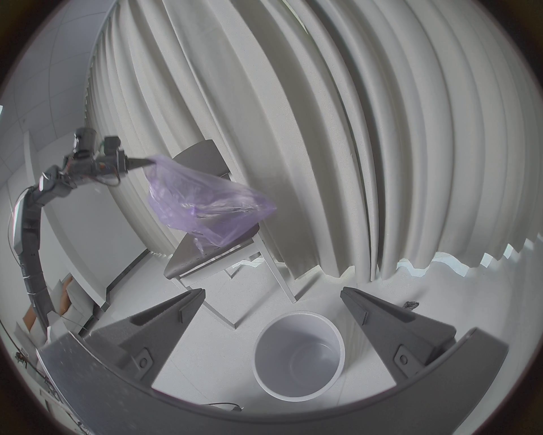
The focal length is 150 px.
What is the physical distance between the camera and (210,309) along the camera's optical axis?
1.731 feet

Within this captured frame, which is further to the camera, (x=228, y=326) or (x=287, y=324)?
(x=228, y=326)

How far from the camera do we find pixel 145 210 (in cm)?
118.7

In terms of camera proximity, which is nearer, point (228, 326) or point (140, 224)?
point (228, 326)

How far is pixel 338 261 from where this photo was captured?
1.795 ft

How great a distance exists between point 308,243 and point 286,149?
1.338 ft

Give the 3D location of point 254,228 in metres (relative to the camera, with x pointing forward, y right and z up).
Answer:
(0.445, -0.052, -0.029)

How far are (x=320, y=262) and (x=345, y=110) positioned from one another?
1.983ft

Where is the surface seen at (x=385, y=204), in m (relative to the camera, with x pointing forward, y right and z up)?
(0.338, 0.313, 0.038)

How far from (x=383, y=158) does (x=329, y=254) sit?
0.390 meters

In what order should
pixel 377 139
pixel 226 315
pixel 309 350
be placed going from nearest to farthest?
pixel 377 139, pixel 309 350, pixel 226 315

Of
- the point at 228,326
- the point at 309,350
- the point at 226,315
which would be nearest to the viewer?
the point at 309,350

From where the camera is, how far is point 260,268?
92.5 cm

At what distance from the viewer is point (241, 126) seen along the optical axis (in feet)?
1.358

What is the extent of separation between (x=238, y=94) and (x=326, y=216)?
0.481 meters

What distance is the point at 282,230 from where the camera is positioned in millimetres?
592

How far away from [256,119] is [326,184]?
0.993 feet

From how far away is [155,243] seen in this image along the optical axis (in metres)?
1.671

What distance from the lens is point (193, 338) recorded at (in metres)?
0.604

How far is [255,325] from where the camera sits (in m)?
0.584

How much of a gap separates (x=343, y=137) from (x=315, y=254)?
1.727ft

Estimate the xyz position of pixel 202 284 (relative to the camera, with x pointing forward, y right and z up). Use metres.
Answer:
(1.002, -0.532, -0.507)

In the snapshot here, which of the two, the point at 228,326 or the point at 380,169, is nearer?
the point at 380,169
